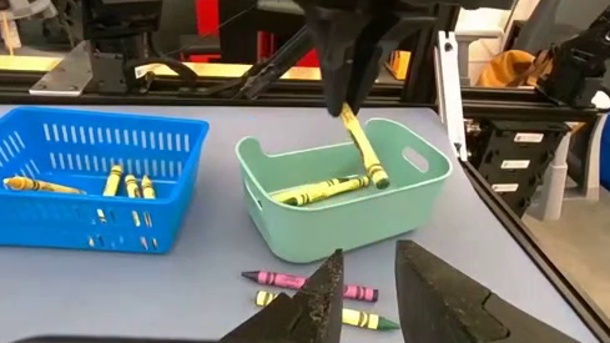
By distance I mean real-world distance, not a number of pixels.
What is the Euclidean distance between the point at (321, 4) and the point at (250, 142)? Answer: About 0.138 m
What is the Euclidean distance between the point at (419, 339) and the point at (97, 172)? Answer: About 0.339 m
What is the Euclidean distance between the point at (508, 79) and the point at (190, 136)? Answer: About 1.099 m
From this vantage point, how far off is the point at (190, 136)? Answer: About 0.340 m
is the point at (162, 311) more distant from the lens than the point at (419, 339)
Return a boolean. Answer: True
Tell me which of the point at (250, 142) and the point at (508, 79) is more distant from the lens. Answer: The point at (508, 79)
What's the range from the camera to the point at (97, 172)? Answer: About 0.352 m
